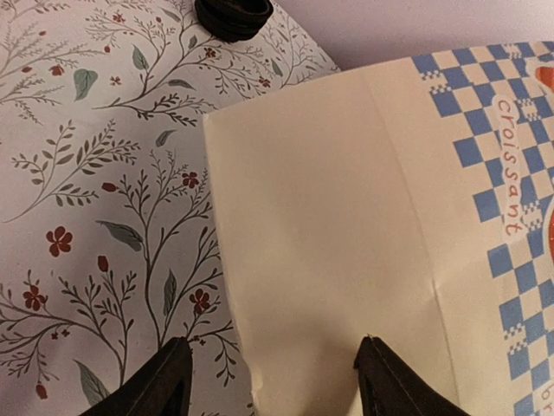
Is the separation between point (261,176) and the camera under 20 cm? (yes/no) yes
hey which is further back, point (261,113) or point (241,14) point (241,14)
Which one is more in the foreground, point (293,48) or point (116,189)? point (116,189)
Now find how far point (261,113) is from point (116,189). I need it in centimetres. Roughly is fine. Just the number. 11
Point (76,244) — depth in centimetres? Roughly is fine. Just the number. 14
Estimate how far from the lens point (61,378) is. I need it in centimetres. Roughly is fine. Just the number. 11
